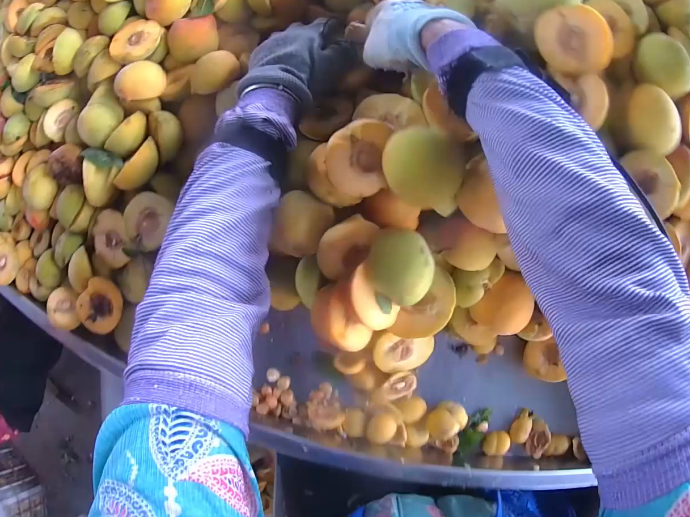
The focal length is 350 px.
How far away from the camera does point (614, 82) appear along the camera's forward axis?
211mm

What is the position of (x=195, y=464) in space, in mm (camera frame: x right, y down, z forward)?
(-68, 93, 126)

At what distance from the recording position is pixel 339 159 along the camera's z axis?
26.4 centimetres

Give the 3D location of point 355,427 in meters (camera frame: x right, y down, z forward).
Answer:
(0.009, 0.176, 0.333)

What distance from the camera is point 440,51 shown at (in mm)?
204

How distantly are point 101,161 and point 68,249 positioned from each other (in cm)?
13.0

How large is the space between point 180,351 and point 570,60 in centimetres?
33.8

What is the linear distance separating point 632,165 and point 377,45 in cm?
24.1

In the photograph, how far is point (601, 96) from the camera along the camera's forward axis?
0.191 metres

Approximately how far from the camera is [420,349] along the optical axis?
1.096 ft

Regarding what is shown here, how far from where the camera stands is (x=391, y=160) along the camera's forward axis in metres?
0.250

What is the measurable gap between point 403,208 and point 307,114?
154 mm

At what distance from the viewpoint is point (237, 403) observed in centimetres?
16.5

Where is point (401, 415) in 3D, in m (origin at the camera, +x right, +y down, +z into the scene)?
(0.058, 0.165, 0.335)

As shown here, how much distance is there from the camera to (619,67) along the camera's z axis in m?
0.210

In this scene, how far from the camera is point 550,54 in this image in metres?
0.210
